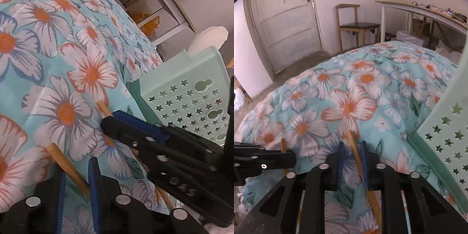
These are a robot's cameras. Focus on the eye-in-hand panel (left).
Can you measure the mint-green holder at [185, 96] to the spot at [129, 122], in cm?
Around 11.3cm.
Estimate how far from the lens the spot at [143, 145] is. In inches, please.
Around 5.4in.
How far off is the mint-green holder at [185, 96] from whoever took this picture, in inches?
Around 9.2in.
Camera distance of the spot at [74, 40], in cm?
Around 15.7cm.
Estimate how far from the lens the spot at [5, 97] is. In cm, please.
Around 9.0cm.
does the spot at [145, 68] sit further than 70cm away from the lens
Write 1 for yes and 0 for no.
0
